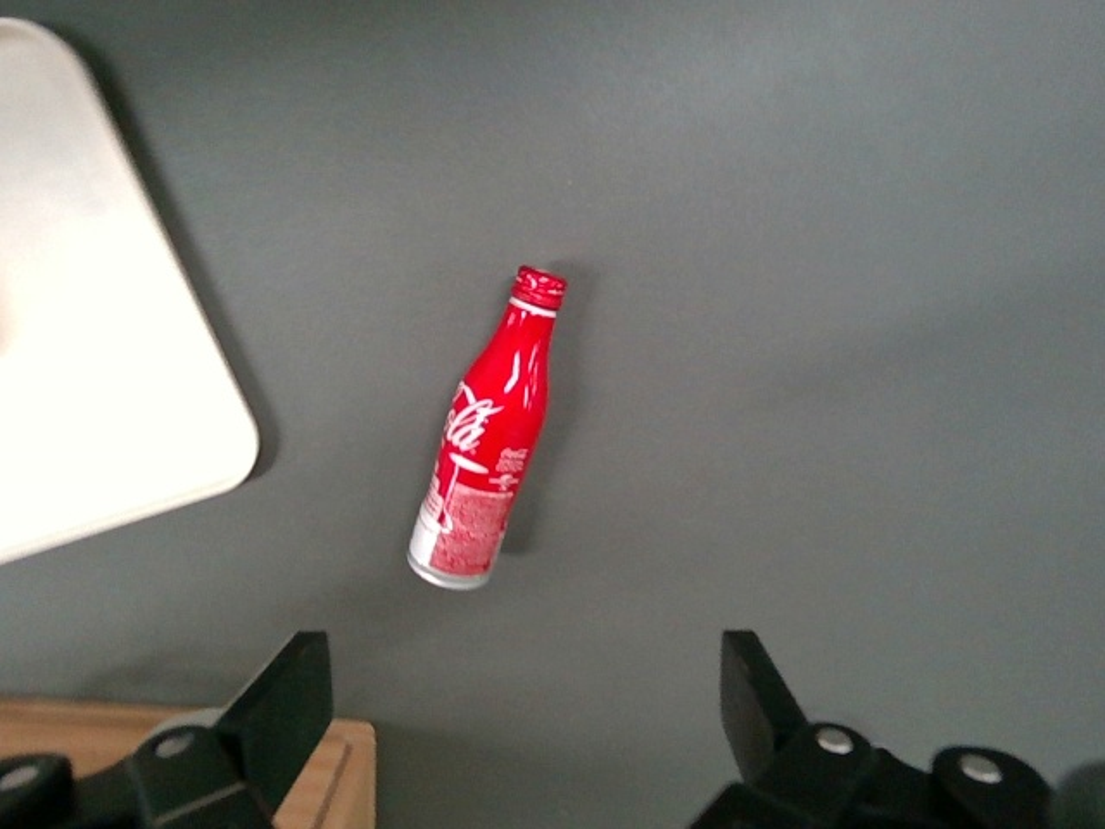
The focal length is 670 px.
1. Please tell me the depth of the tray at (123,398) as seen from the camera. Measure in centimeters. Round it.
about 39 centimeters
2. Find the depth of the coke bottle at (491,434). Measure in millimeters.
about 353 millimeters
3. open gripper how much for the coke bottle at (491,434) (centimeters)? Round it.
about 5 centimeters
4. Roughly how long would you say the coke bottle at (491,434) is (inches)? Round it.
about 7 inches
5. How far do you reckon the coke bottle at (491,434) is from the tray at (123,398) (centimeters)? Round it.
about 23 centimeters
